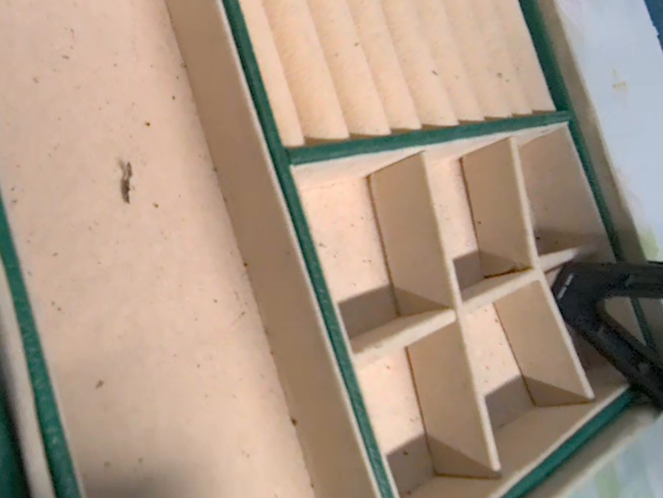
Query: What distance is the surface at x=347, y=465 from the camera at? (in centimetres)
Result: Estimated at 11.7cm.
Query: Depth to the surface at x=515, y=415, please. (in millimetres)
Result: Maybe 203mm.
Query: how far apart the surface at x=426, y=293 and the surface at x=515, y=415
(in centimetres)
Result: ~6.8cm
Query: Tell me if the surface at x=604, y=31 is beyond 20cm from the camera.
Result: Yes.
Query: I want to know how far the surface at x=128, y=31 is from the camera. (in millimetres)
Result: The surface at x=128, y=31 sits about 111mm away.
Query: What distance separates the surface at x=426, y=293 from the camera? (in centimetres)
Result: 15.7cm, roughly.
